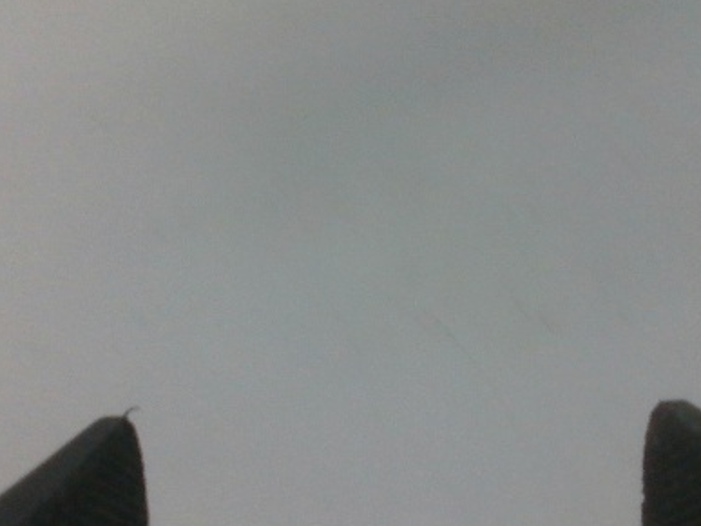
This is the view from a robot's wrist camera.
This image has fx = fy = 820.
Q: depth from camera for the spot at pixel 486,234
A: Around 36.9 centimeters.
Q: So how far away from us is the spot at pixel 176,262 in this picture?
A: Around 38.6 centimeters.
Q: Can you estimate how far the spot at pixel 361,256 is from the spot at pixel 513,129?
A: Around 9.7 centimeters.
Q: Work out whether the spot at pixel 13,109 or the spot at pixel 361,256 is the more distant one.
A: The spot at pixel 13,109.
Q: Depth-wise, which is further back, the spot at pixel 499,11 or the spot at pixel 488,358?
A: The spot at pixel 499,11.
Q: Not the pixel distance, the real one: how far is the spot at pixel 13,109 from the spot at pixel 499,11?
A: Around 25.7 centimeters.
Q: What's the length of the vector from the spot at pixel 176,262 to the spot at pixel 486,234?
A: Around 14.4 centimeters.
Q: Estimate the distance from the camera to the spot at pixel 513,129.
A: Around 39.1 centimeters.
